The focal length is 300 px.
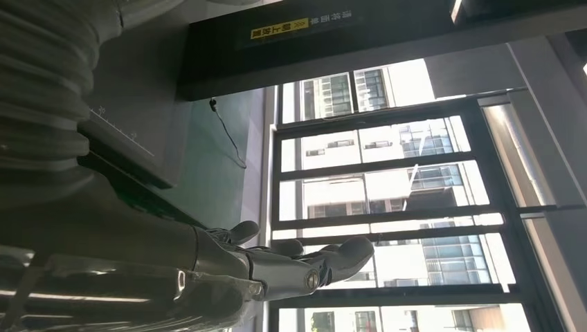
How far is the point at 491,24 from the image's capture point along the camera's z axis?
1.027 feet

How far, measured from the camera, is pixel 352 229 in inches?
75.13

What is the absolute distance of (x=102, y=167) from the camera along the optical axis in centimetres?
30.7

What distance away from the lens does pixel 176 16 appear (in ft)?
1.362

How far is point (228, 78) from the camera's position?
1.280 feet
